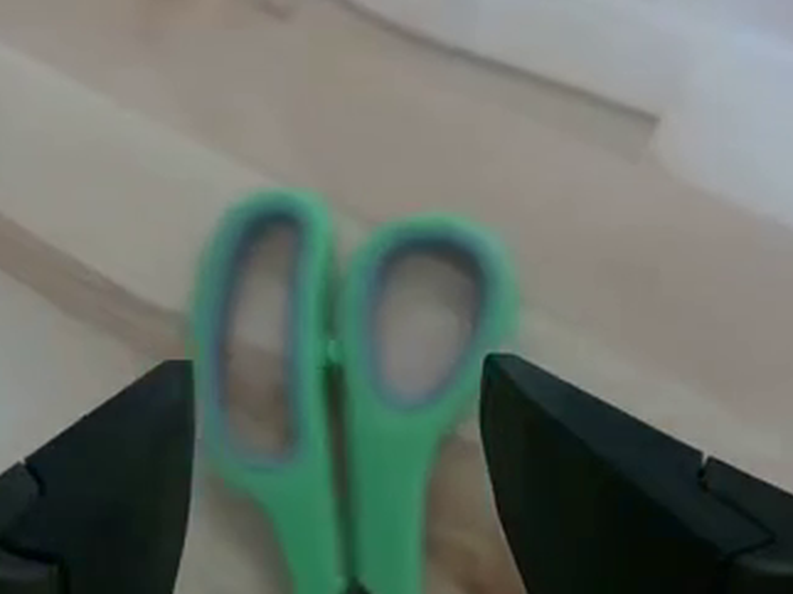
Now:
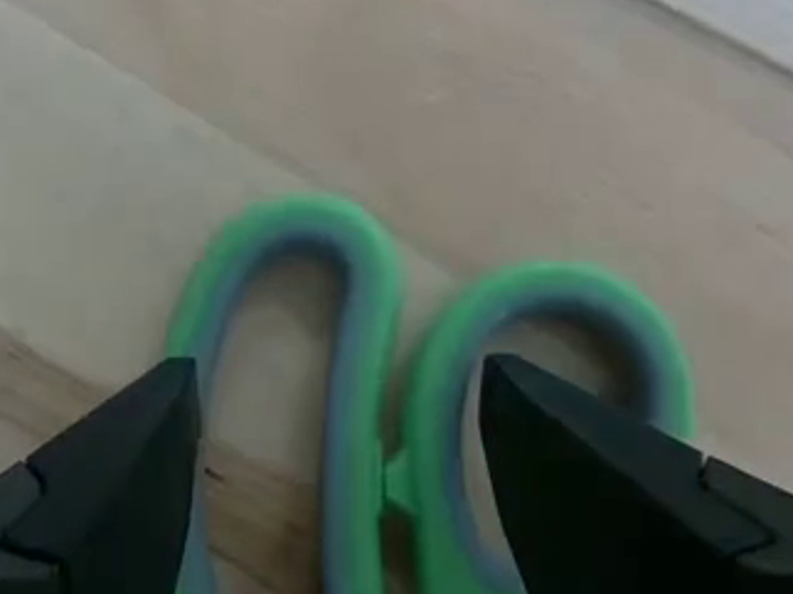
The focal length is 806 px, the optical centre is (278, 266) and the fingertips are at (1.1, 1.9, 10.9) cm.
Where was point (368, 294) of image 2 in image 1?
[310, 239]
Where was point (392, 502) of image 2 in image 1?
[331, 361]
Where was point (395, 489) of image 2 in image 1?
[333, 355]
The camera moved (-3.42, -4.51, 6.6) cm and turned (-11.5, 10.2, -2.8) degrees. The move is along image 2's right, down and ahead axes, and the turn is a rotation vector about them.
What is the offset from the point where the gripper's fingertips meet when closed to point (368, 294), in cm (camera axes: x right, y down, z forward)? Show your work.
Same point in image 1: (310, 239)
Lens distortion: small
With the camera's turn undone = (310, 239) rotated by (11.5, -10.2, 2.8) degrees = (170, 70)
Parallax in y = 70 - 294 = -224 px
Pixels from centre = 70 - 266 = -196 px
Depth = (focal length * move down - pixels from centre * move ahead) / parallax = (806 * (-4.51) - (-196) * 6.6) / (-224) = (-3635.06 - (-1293.6)) / (-224) = -2341.46 / (-224) = 10.5 cm
Right of the camera = (x - centre x) * depth / focal length = (368 - 278) * 10.5 / 806 = 1.2 cm
Down from the camera = (y - centre y) * depth / focal length = (294 - 266) * 10.5 / 806 = 0.4 cm
From the fingertips = (right, down, depth) - fingertips = (1.2, 0.4, 10.5) - (1.1, 1.9, 10.9) = (0.1, -1.5, -0.4) cm
Between the fingers? maybe
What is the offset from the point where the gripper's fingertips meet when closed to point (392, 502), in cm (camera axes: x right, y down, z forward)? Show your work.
Same point in image 1: (331, 361)
Lens distortion: small
With the camera's turn undone = (331, 361) rotated by (11.5, -10.2, 2.8) degrees = (186, 197)
Parallax in y = 197 - 502 = -305 px
Pixels from centre = 197 - 266 = -69 px
Depth = (focal length * move down - pixels from centre * move ahead) / parallax = (806 * (-4.51) - (-69) * 6.6) / (-305) = (-3635.06 - (-455.4)) / (-305) = -3179.66 / (-305) = 10.4 cm
Right of the camera = (x - centre x) * depth / focal length = (392 - 278) * 10.4 / 806 = 1.5 cm
Down from the camera = (y - centre y) * depth / focal length = (502 - 266) * 10.4 / 806 = 3.0 cm
From the fingertips = (right, down, depth) - fingertips = (1.5, 3.0, 10.4) - (1.1, 1.9, 10.9) = (0.4, 1.1, -0.5) cm
Between the fingers? yes
